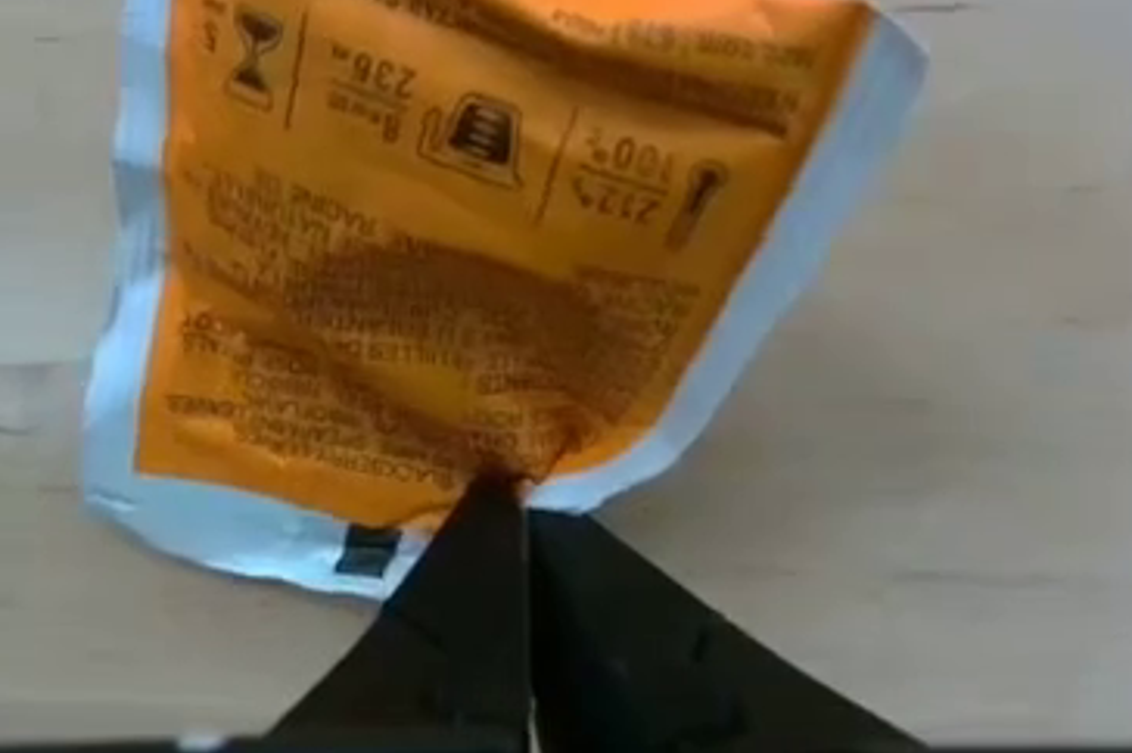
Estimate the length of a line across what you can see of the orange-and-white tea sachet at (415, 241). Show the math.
Actual size ≈ 6.2 cm
Edges: (114, 137), (752, 359)
Apparent size = √((752 − 114)² + (359 − 137)²) = 676 px
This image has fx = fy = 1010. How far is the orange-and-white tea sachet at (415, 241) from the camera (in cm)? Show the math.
Depth = focal length × actual size ÷ apparent size = 1010 × 6.2 ÷ 676 = 9.3 cm
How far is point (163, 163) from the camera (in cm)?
9.3
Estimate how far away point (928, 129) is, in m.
0.097
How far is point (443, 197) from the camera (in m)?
0.086
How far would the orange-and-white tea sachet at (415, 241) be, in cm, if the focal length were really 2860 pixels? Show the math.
Depth = focal length × actual size ÷ apparent size = 2860 × 6.2 ÷ 676 = 26.2 cm
